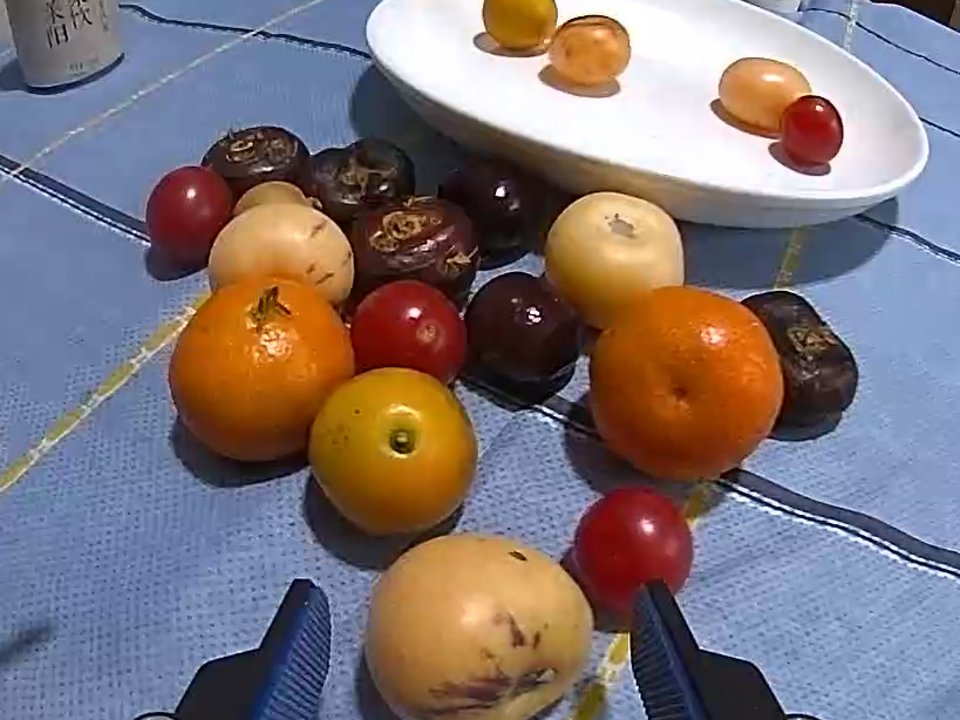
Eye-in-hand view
The 3D distance between the pale yellow fruit at pixel <475, 622> and the white plate at pixel <656, 141> comes to 0.232 m.
The estimated width of the pale yellow fruit at pixel <475, 622> is 0.040 m.
From where the picture was taken, the pale yellow fruit at pixel <475, 622> is about 0.118 m away.
The white plate is at a depth of 0.280 m.
